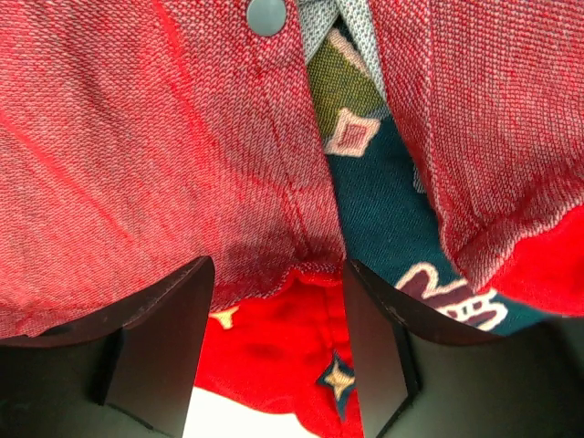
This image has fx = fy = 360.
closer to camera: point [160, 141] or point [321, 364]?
point [160, 141]
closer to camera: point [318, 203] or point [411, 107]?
point [411, 107]
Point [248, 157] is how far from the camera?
13.3cm
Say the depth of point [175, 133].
13.3cm
